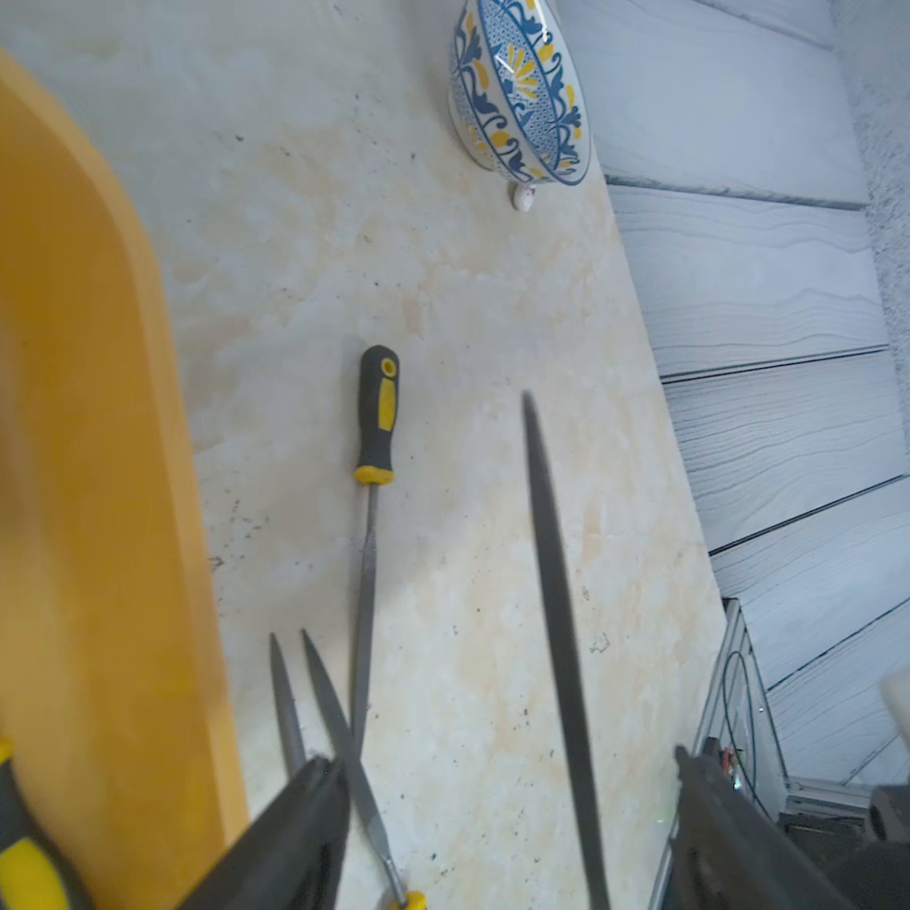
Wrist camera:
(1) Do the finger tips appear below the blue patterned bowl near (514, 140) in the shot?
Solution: Yes.
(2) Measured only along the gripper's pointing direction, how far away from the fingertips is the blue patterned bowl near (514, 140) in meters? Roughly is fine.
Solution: Approximately 0.29 m.
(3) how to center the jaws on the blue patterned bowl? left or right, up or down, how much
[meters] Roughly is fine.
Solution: Right 0.01 m, up 0.12 m.
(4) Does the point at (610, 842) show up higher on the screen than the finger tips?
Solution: No.
